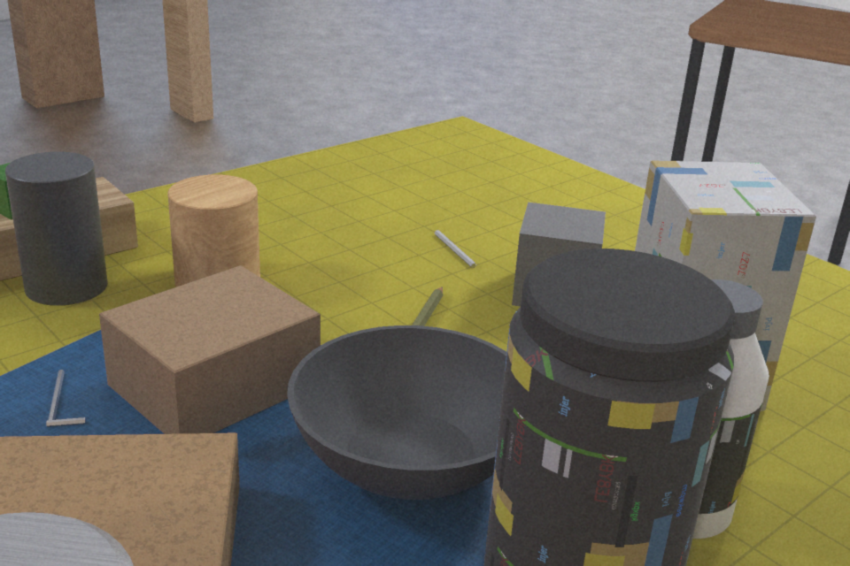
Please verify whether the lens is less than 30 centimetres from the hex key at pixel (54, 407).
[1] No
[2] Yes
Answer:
1
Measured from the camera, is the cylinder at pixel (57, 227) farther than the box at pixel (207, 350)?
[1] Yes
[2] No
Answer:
1
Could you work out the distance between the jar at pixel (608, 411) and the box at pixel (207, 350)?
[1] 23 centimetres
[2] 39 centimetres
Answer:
1
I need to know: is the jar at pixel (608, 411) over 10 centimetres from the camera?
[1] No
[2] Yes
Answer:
2
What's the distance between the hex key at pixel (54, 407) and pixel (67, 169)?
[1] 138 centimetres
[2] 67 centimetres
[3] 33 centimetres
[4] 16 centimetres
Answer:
4
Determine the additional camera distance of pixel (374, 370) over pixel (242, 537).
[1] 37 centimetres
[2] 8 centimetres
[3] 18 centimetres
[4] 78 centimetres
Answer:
2
